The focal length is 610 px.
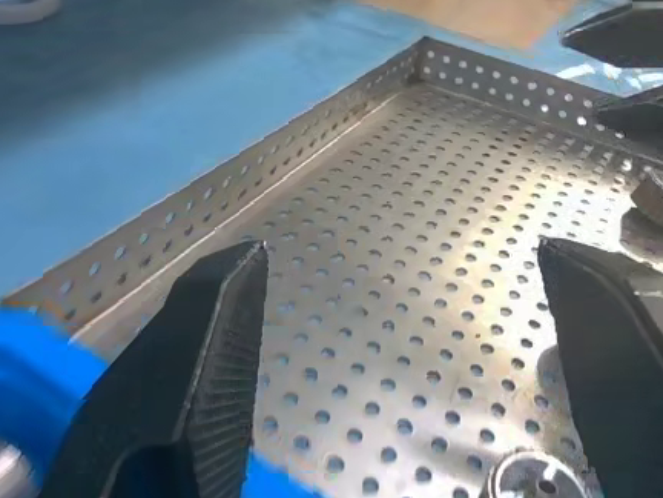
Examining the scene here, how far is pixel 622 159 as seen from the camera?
425 mm

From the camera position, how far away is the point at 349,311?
28.2cm

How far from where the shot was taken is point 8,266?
282 millimetres

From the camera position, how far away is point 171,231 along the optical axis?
0.964 feet

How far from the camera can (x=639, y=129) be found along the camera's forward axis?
0.923 ft

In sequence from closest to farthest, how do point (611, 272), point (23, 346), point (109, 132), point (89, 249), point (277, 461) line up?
point (611, 272), point (23, 346), point (277, 461), point (89, 249), point (109, 132)

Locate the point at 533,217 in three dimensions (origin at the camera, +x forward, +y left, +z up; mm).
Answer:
(361, -122, 19)

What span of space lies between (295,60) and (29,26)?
239mm

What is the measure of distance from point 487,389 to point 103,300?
0.17 m

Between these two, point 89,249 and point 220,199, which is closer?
point 89,249

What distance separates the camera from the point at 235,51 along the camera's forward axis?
522 millimetres

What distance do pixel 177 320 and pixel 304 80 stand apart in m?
0.44

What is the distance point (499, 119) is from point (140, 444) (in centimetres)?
44.4

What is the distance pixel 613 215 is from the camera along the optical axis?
14.59 inches

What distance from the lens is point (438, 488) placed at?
0.22 metres

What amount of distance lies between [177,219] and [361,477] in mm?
152

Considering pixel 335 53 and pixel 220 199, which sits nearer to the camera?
pixel 220 199

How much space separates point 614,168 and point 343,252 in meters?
0.23

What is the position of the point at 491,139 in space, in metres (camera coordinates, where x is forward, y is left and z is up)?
(0.436, -0.118, 0.081)

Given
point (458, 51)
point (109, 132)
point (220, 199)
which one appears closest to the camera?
point (220, 199)

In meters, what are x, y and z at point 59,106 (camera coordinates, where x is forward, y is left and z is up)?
(0.408, 0.188, 0.098)

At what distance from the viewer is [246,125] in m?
0.41

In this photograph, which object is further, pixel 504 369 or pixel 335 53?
pixel 335 53
